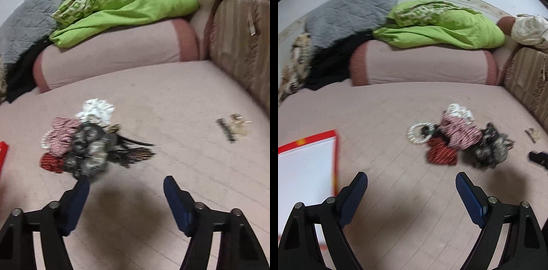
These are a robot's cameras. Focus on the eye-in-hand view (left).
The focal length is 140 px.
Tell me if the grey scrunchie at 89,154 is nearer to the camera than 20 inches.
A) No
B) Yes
B)

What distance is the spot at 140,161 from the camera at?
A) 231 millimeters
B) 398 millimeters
A)

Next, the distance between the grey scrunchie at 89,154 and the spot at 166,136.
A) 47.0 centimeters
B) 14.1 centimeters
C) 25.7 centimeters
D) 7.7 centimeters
B)

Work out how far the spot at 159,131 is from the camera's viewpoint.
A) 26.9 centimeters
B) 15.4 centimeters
A)

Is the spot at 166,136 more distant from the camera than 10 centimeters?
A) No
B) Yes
B)

